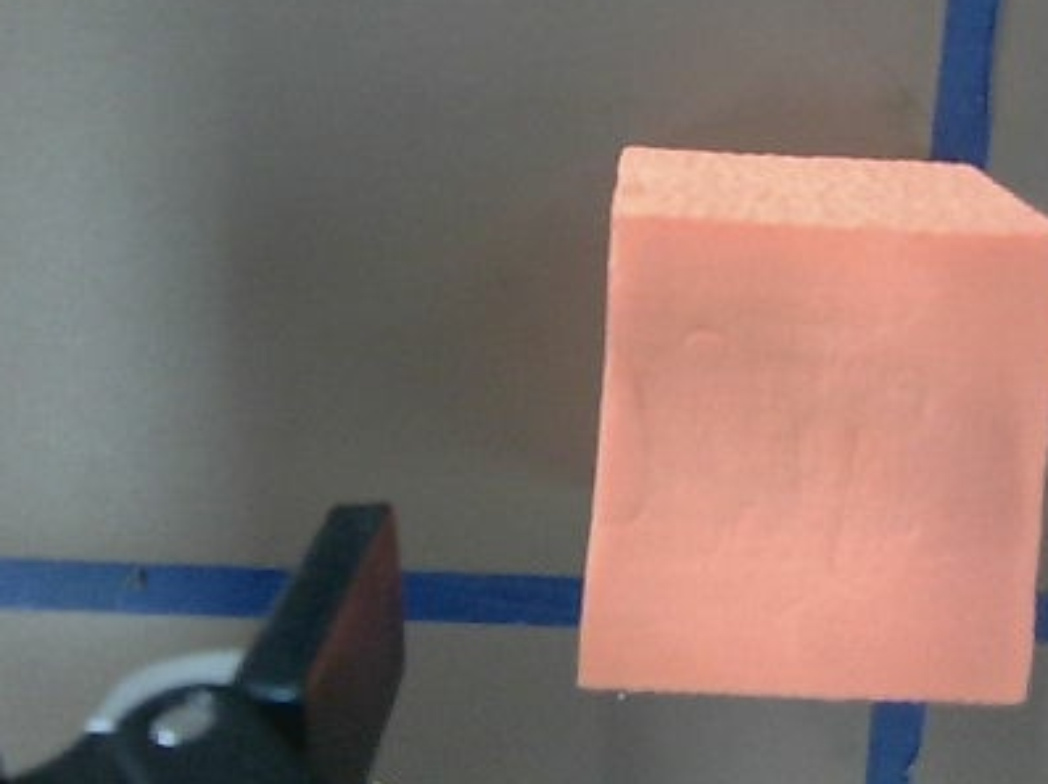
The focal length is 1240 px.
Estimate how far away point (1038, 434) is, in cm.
16.0
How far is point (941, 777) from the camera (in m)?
0.239
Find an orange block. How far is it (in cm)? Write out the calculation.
Position in the image: (832, 370)
Endpoints: (602, 413), (1047, 446)
Size in the image = √((1047 - 602)² + (446 - 413)²) = 446 px
True size ≈ 5.8 cm
Distance from the camera = focal length · true size / size in the image = 1240 · 5.8 / 446 = 16.1 cm
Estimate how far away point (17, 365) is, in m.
0.219
